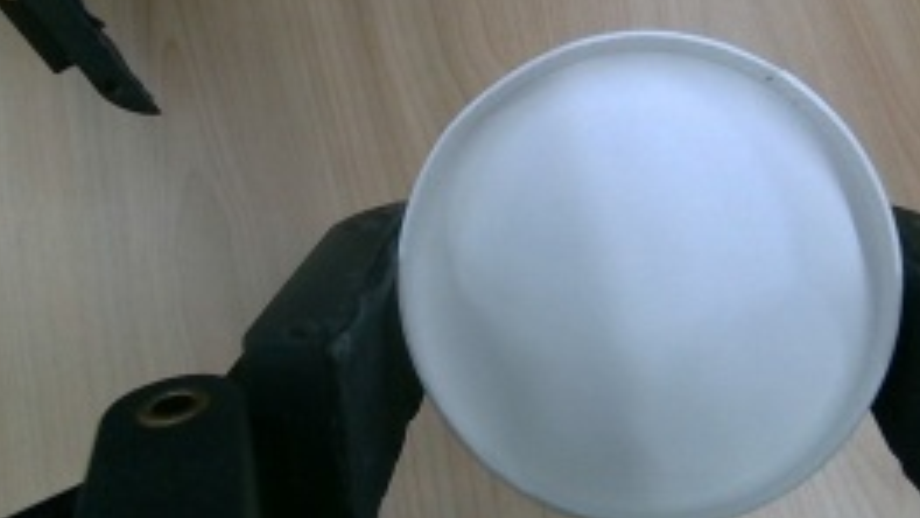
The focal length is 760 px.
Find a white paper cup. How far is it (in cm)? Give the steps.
Position in the image: (652, 260)
Opposite edges: (424, 166), (872, 390)
Apparent span = √((872 − 424)² + (390 − 166)²) = 501 px
Actual span ≈ 5.4 cm
Distance from the camera = focal length × actual span ÷ apparent span = 760 × 5.4 ÷ 501 = 8.2 cm
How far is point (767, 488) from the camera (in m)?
0.08
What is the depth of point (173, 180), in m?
0.30
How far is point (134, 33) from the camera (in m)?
0.31
